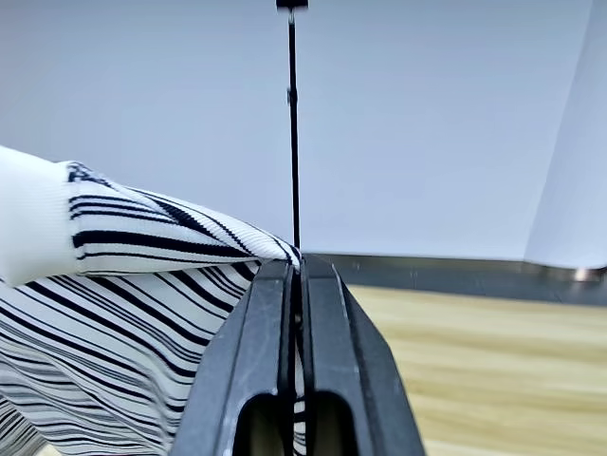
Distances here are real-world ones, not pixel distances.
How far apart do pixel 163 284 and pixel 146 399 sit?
63 millimetres

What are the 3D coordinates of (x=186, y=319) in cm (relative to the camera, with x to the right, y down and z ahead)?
(-4.2, 2.7, 10.4)

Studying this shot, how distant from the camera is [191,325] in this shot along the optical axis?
104 mm

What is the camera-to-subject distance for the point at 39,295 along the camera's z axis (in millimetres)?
102

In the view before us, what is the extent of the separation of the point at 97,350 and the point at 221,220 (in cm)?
7.4

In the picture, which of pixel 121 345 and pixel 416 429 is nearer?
pixel 416 429

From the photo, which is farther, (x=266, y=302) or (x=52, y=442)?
(x=52, y=442)

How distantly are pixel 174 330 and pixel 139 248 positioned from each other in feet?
0.12

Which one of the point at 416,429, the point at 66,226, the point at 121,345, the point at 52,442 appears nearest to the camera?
the point at 416,429

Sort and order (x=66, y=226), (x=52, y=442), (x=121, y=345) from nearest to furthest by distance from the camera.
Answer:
(x=66, y=226) < (x=121, y=345) < (x=52, y=442)

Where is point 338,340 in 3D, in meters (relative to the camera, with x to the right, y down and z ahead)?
(0.008, 0.020, 0.061)

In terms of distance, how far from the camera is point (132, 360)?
11.4cm

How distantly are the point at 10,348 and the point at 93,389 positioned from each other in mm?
37

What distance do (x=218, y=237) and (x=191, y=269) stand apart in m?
0.02

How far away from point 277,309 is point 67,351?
0.10 m

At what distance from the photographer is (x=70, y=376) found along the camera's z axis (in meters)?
0.12

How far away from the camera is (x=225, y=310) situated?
0.10 metres

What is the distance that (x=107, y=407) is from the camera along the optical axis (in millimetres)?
132

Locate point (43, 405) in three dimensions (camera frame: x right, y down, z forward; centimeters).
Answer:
(-13.0, 8.1, 14.2)

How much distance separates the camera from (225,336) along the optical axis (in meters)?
0.06

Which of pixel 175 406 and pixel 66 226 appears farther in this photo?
pixel 175 406

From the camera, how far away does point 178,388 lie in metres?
0.12

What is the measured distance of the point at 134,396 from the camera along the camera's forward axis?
0.12m
